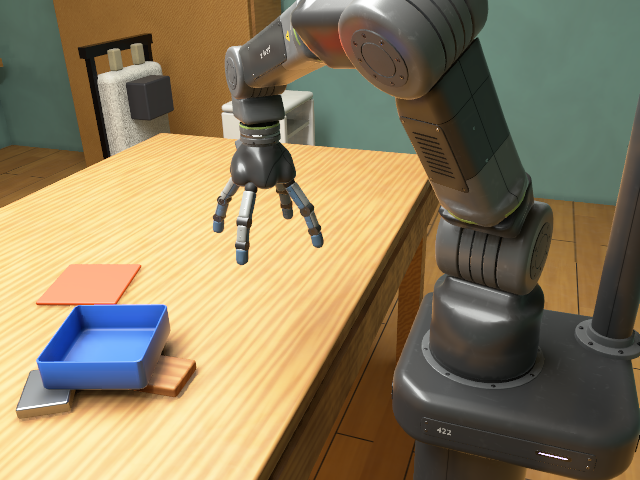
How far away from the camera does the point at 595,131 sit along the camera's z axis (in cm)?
327.6

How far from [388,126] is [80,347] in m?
2.980

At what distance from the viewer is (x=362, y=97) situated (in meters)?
3.647

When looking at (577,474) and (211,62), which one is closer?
(577,474)

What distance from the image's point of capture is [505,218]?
0.649 meters

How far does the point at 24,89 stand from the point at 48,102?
0.223 m

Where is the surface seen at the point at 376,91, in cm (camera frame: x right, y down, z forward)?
(34.2, -89.8, 360.2)

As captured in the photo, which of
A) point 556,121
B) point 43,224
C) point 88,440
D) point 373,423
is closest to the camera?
point 88,440

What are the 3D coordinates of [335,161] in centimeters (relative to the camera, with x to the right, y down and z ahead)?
(4.7, -23.6, 179.4)

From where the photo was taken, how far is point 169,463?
74.2 cm

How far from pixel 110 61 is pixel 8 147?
2416mm

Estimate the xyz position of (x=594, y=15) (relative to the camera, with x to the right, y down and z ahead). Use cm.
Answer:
(140.4, -114.8, 304.8)

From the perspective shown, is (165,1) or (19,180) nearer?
(165,1)

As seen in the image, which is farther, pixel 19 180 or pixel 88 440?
pixel 19 180

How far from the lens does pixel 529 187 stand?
26.07 inches

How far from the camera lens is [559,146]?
132.80 inches

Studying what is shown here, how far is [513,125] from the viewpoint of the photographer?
11.192ft

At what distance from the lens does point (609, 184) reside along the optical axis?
336.6cm

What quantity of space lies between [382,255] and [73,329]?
60.7 centimetres

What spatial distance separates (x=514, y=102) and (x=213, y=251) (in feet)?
8.522

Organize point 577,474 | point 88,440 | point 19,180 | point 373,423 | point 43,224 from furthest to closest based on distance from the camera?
1. point 19,180
2. point 373,423
3. point 43,224
4. point 88,440
5. point 577,474

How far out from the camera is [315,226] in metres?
0.906

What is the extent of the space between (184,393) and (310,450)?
7.99 inches
